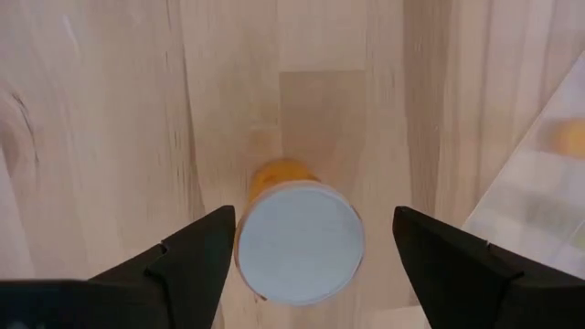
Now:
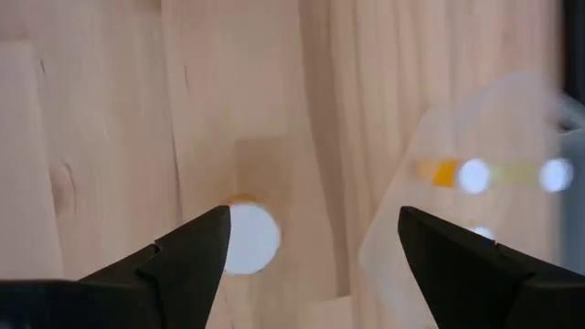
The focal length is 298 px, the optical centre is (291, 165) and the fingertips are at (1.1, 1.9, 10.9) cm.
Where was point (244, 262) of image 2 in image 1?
[300, 276]
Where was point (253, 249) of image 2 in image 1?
[315, 253]
